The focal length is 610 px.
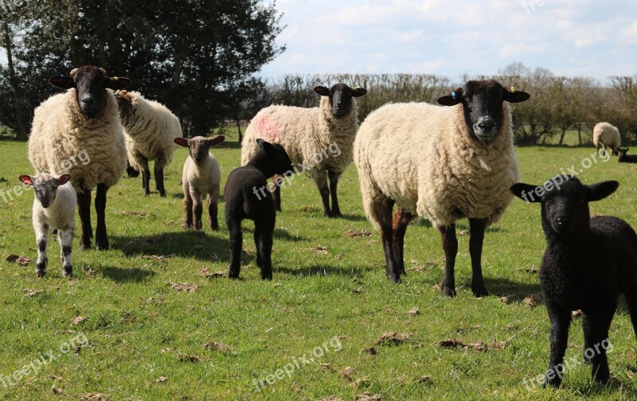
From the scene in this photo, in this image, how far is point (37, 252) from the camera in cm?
845

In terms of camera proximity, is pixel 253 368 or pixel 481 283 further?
pixel 481 283

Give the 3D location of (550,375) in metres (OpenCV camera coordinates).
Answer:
(1.68, 1.27, 4.40)

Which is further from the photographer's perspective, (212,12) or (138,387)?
(212,12)

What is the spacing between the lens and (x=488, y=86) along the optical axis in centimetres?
670

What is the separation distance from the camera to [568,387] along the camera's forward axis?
438cm

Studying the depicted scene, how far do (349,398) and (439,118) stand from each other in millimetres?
4116

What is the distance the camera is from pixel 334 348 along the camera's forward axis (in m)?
5.30

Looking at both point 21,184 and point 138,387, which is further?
point 21,184

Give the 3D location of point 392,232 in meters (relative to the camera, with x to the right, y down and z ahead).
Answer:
(0.99, 0.43, 8.07)

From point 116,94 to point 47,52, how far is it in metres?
20.9

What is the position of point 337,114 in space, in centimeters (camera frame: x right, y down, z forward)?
(38, -174, 1221)

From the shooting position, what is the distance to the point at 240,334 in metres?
5.64

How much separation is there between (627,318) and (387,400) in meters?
3.07

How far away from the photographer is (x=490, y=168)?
6754 millimetres

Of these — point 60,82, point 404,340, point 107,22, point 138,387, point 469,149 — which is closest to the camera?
point 138,387

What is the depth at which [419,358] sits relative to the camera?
5.07 m

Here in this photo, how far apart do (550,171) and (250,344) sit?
16669 mm

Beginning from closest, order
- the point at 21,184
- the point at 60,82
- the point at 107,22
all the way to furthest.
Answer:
the point at 60,82 < the point at 21,184 < the point at 107,22

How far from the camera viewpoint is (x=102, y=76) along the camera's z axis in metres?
9.02

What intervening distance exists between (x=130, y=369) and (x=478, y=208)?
13.2 feet

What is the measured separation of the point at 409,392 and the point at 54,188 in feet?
15.9

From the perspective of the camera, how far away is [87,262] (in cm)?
785
